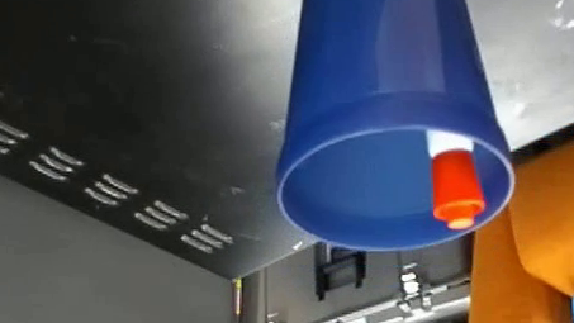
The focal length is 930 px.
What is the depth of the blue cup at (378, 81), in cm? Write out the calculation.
Real size ≈ 7.2 cm
Opposite edges: (287, 108), (479, 53)
Apparent size = √((479 − 287)² + (108 − 53)²) = 200 px
Distance from the camera = focal length × real size / apparent size = 930 × 7.2 / 200 = 33.5 cm
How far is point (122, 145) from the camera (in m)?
0.549
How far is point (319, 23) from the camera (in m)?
0.362
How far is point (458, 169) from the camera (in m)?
0.356
